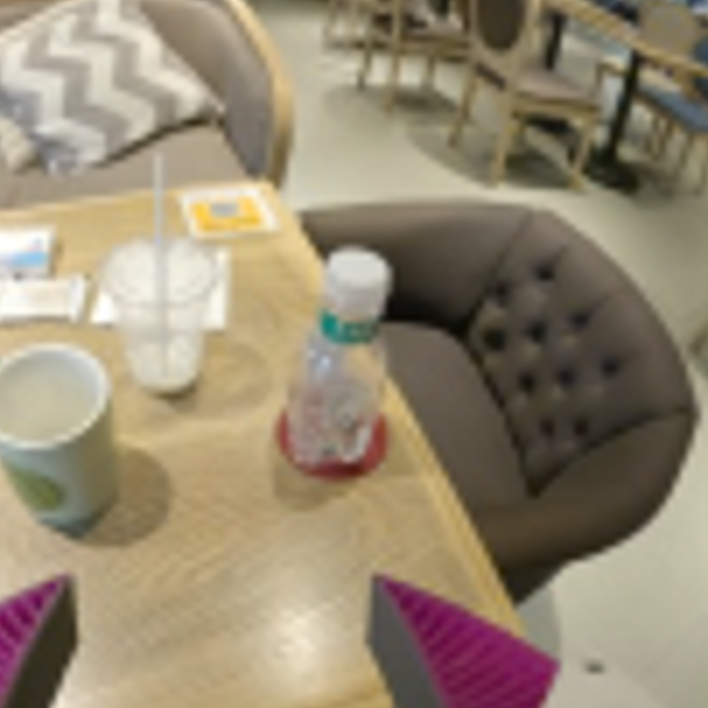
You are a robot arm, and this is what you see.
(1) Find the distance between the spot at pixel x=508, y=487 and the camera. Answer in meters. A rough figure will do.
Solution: 0.81 meters
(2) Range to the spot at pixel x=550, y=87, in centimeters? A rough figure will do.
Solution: 227 centimeters
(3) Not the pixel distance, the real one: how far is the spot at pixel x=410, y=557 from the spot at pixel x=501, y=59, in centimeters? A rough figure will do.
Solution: 224 centimeters
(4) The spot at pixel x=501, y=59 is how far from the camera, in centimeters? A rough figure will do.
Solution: 216 centimeters
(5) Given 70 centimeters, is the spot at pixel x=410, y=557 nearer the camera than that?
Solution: Yes
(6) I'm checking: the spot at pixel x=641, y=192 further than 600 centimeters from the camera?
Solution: No
